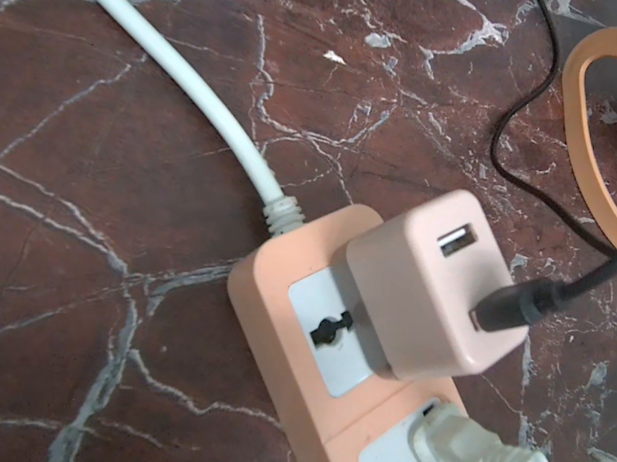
Does the plug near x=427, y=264 appear somewhere other than left of the photo's centre? Yes
Where should a text box go to avoid covering the plug, left or right? Left
Which is nearer to bumping into the bottom border of the picture: the plug or the power strip? The power strip
